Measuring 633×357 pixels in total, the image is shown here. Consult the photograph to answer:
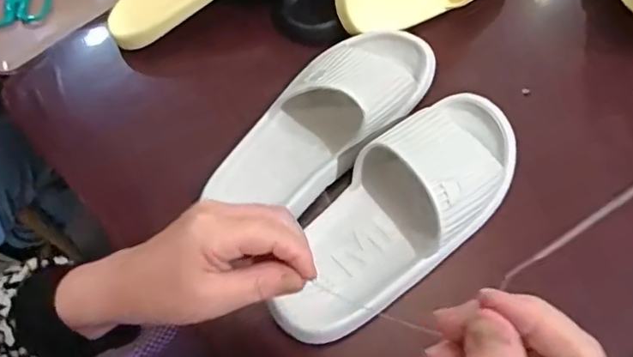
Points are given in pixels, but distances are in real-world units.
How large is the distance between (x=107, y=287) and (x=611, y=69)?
55.3 centimetres

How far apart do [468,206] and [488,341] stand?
0.838 feet

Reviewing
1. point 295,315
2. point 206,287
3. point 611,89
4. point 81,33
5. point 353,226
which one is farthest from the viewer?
point 81,33

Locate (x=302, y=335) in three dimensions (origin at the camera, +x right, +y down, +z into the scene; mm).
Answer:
(-12, 127, 436)

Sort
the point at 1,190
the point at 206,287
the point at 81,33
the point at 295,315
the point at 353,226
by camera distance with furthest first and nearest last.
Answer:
1. the point at 1,190
2. the point at 81,33
3. the point at 353,226
4. the point at 295,315
5. the point at 206,287

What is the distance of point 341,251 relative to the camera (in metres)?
0.469

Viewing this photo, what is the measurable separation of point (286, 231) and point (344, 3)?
1.148ft

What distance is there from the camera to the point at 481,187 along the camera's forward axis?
0.473 m

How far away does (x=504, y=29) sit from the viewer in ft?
2.021

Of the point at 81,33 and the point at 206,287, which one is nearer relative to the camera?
the point at 206,287

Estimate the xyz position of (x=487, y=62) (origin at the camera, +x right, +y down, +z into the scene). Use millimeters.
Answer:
(190, -130, 594)

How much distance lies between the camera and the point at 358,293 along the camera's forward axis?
0.449 m

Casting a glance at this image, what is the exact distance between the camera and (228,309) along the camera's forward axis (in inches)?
12.19

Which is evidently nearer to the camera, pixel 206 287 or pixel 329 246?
pixel 206 287

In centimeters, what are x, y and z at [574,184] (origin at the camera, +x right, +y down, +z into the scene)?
(27.6, 0.6, 58.3)

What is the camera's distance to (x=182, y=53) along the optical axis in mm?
653

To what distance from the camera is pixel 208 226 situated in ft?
0.973

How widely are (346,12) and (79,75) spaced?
33.6cm

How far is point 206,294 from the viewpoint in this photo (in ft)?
0.993

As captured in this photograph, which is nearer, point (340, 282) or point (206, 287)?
point (206, 287)

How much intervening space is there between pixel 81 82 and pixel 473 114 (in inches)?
18.21

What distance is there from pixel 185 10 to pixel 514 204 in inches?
16.76

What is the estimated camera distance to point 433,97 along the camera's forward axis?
560 millimetres
